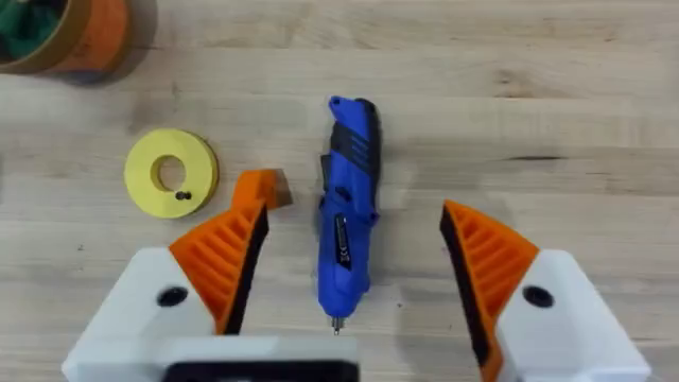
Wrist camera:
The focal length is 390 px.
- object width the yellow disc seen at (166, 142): 4 in
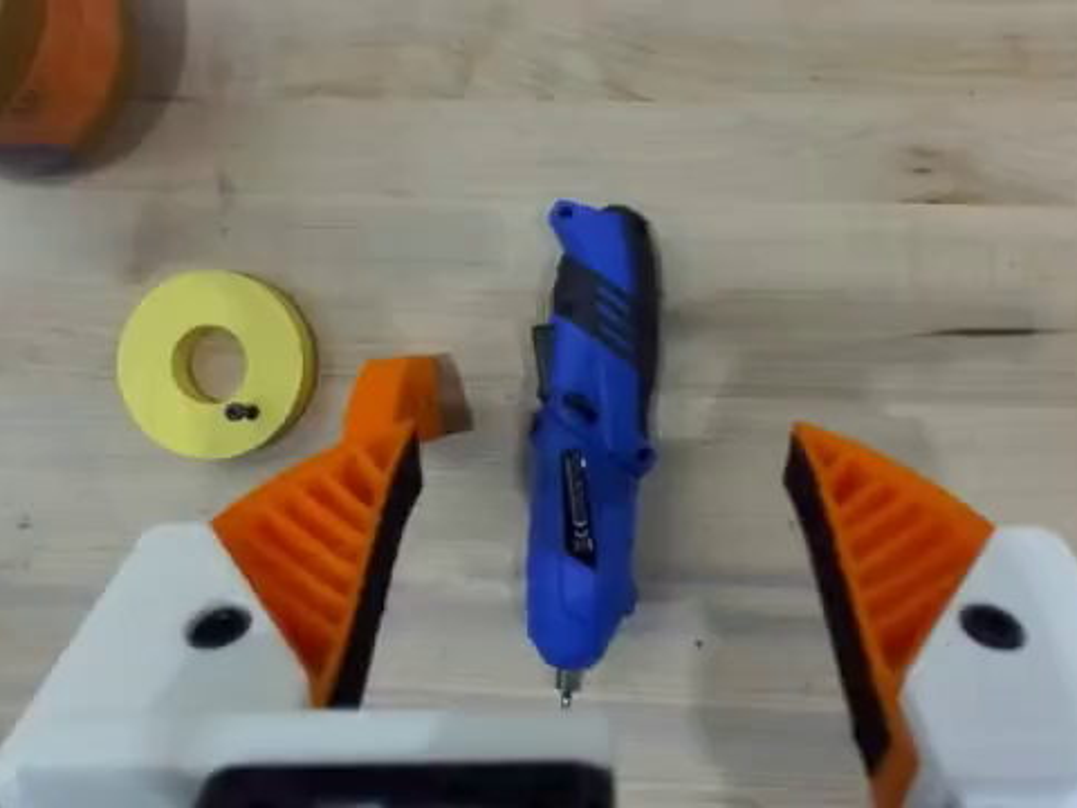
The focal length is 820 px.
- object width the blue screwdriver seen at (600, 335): 2 in
